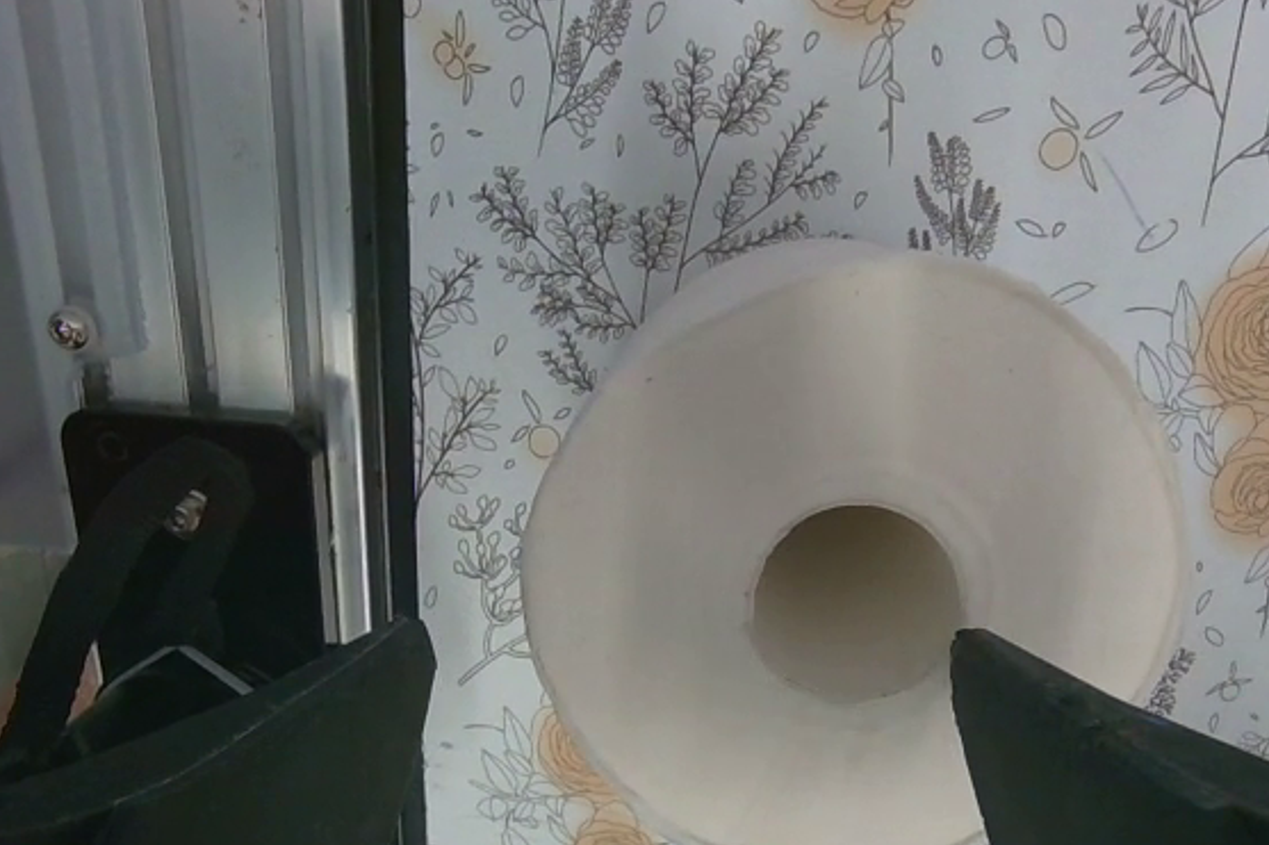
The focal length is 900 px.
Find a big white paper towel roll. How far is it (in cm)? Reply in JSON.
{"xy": [857, 452], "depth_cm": 13.8}
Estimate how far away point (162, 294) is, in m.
0.234
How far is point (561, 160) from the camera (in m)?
0.219
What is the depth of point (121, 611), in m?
0.262
